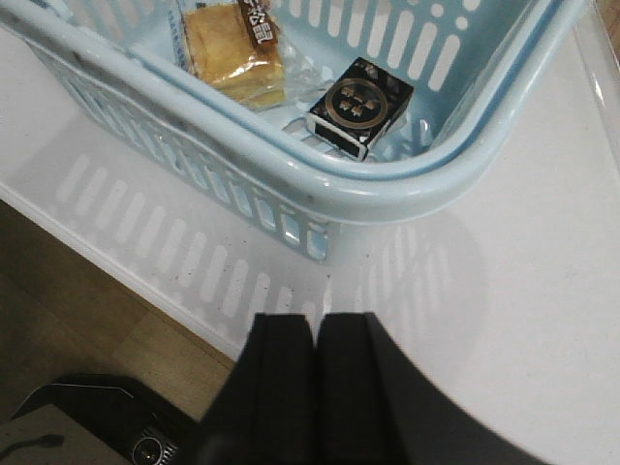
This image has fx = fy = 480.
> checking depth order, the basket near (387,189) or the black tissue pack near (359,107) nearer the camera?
The basket
